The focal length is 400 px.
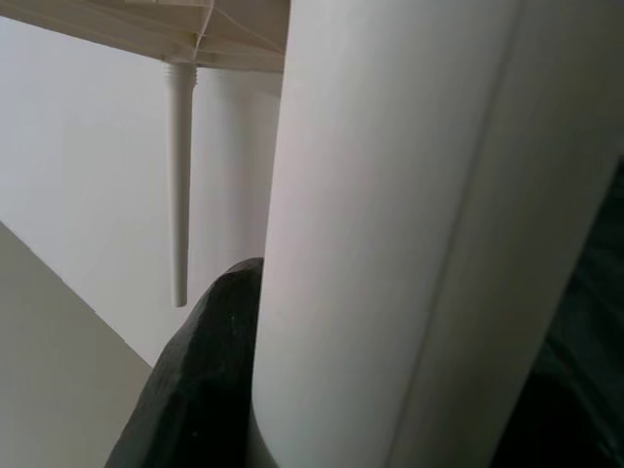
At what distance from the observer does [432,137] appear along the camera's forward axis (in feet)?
0.19

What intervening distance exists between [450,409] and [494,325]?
1.6 cm

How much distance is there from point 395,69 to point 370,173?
1.6cm

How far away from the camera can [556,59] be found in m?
0.06

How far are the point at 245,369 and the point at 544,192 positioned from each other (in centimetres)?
5.4

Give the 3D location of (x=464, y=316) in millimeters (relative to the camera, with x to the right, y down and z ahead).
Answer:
(24, 14, 62)

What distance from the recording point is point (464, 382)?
65 mm

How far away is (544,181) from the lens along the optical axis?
0.06m

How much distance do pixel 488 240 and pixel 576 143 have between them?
0.071 feet

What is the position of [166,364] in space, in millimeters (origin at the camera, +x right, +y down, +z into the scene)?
(-22, 21, 60)

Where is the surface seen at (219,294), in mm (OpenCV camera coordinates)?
(-16, 11, 68)

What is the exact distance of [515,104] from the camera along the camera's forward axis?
5.8 centimetres

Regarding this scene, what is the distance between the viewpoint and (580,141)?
6.3 centimetres

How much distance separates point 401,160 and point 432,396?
0.126ft

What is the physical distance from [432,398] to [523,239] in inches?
1.16

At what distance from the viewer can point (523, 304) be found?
0.06 metres

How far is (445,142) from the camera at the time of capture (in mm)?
58

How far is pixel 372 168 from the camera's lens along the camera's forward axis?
0.06 metres
